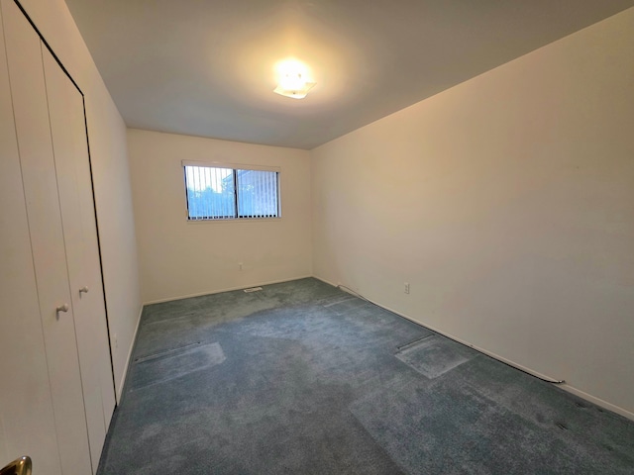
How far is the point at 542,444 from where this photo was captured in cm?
146

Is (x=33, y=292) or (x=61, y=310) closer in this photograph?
(x=33, y=292)

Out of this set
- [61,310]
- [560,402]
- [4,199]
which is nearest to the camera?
[4,199]

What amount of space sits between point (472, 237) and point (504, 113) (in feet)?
3.48

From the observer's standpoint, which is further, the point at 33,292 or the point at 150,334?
the point at 150,334

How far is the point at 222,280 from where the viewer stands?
426 centimetres

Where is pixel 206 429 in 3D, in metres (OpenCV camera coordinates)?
(-0.68, 1.19, 1.58)

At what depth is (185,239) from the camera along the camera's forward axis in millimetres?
3916

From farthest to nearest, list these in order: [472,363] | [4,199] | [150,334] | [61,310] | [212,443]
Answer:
[150,334] > [472,363] > [212,443] > [61,310] > [4,199]

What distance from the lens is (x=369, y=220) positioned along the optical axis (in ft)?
11.7

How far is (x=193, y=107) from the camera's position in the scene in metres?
2.74

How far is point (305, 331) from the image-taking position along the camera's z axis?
2.85m

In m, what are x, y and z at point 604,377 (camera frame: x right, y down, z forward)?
(1.93, 0.94, 1.72)

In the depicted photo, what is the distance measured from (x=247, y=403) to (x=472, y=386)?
1.66 m

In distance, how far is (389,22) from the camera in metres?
1.56

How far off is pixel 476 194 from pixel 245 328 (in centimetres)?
276

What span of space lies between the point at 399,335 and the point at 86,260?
105 inches

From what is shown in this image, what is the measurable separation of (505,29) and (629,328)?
2055 millimetres

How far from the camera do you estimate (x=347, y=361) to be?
7.46 feet

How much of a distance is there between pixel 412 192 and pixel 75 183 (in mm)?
2848

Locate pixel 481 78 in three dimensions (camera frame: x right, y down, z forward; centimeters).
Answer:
(142, -137, 221)

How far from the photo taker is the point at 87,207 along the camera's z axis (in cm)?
153

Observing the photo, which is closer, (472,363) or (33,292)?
(33,292)
